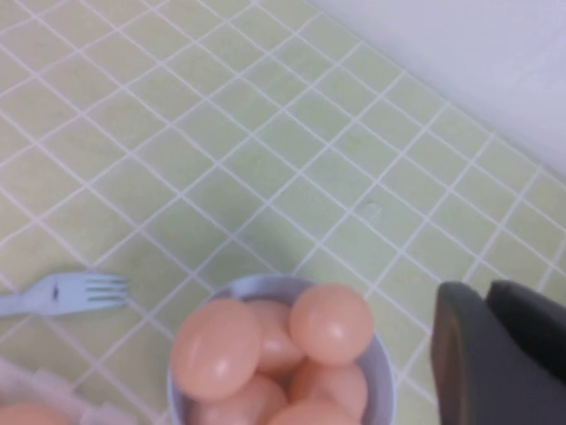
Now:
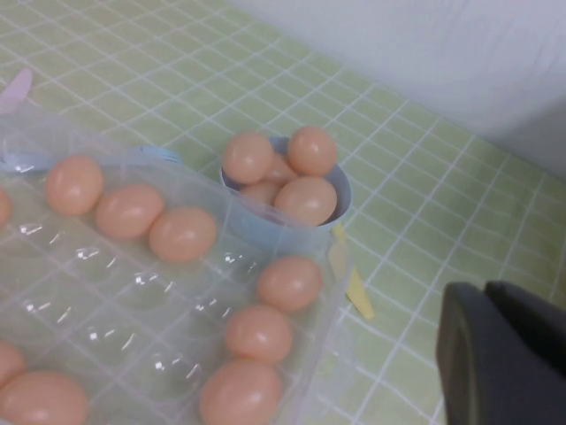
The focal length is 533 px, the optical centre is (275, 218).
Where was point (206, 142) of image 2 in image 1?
[171, 247]
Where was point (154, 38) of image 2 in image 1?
[115, 31]
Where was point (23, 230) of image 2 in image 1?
out of view
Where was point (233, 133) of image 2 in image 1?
[218, 222]
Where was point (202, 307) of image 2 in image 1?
out of view
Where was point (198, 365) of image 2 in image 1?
out of view
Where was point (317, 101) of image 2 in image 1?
[355, 144]
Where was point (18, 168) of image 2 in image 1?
out of view
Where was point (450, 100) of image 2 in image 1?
[561, 144]
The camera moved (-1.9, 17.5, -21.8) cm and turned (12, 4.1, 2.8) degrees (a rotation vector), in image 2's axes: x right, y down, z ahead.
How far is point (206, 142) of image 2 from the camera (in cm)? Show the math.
Match in image 1: (171, 247)
Lens distortion: small
With the camera's turn undone = (171, 247) rotated by (-12, -4.1, -2.8) degrees = (131, 370)
Disparity in y = 370 - 142 = 228 px
Pixels from centre = 370 - 218 = 152 px
Depth = (focal length * move down - pixels from centre * move ahead) / disparity = (533 * 17.5 - 152 * (-21.8)) / 228 = (9327.5 - (-3313.6)) / 228 = 12641.1 / 228 = 55.4 cm
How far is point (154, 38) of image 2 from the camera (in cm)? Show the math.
Match in image 1: (115, 31)
Lens distortion: small
With the camera's turn undone = (115, 31) rotated by (-12, -4.1, -2.8) degrees = (75, 155)
Disparity in y = 155 - 38 = 117 px
Pixels from centre = 155 - 218 = -63 px
Depth = (focal length * move down - pixels from centre * move ahead) / disparity = (533 * 17.5 - (-63) * (-21.8)) / 117 = (9327.5 - 1373.4) / 117 = 7954.1 / 117 = 68.0 cm
